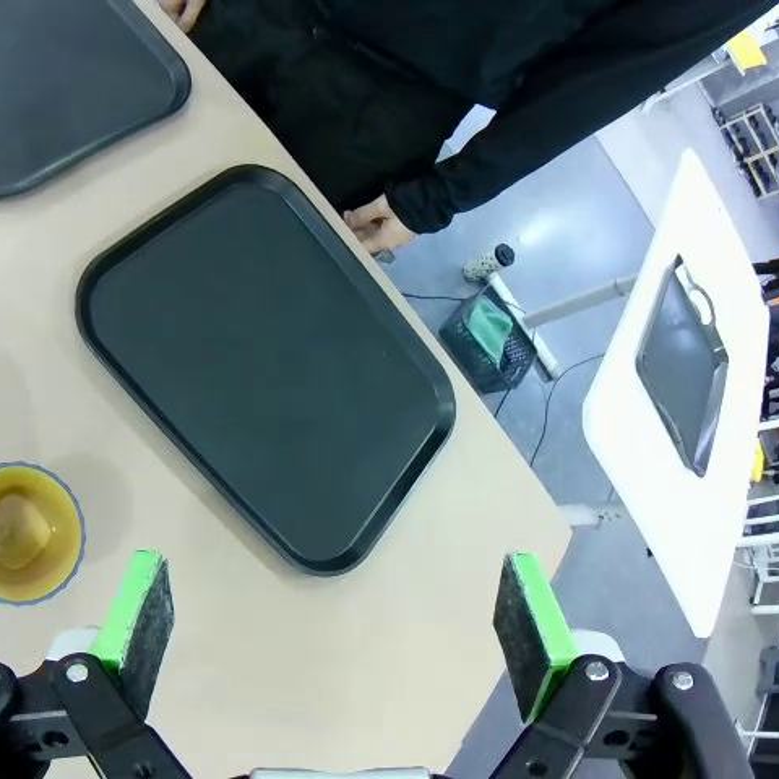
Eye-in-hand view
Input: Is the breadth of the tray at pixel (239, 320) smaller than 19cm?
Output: nope
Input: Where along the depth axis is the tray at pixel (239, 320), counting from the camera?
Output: 51.0cm
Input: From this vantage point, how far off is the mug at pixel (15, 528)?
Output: 33.8cm
